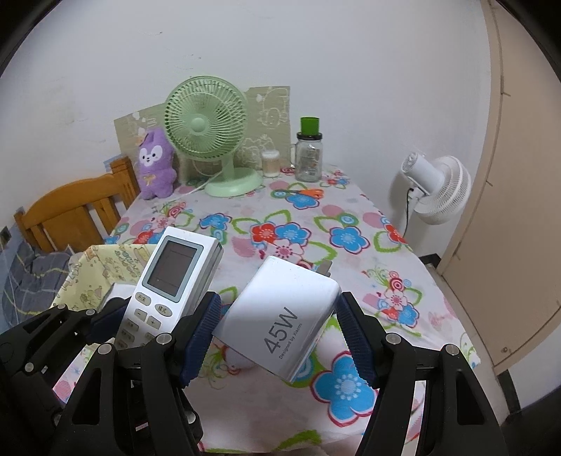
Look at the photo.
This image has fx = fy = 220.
From where the picture was taken, the green lid at (310, 126) is about 0.51m away.
The depth at the green fan at (207, 130) is 0.41m.
The straight-line distance between the small white cup at (271, 163) and the white fan at (438, 189) is 0.60m.
From the lens, the purple plush at (154, 165) is about 0.54m away.
Relative to the camera, the white fan at (438, 189) sits at a depth of 0.60m.
In camera coordinates, the flowered tablecloth at (298, 228) has a depth of 0.44m.
The spot at pixel (214, 145) appears at a camera distance of 0.44m.
The distance between the camera and the small white cup at (271, 163) comes out to 0.63m.
